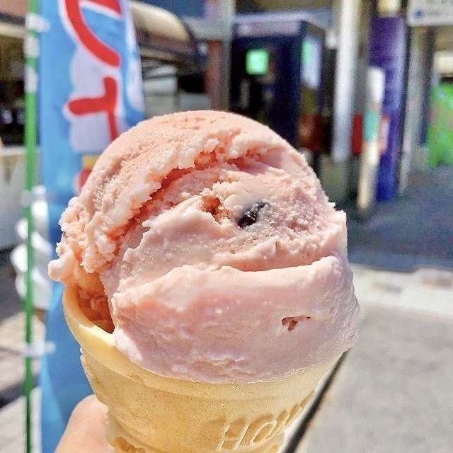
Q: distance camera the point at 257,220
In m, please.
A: Somewhere near 0.169m.
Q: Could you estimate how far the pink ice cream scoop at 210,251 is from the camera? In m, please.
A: The pink ice cream scoop at 210,251 sits about 0.164m away.
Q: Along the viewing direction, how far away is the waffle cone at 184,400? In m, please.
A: Estimated at 0.163m.
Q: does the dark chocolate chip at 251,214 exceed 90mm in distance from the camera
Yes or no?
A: yes
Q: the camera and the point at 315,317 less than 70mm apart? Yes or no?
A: no
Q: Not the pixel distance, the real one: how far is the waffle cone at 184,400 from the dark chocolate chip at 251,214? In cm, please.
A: approx 4.3cm
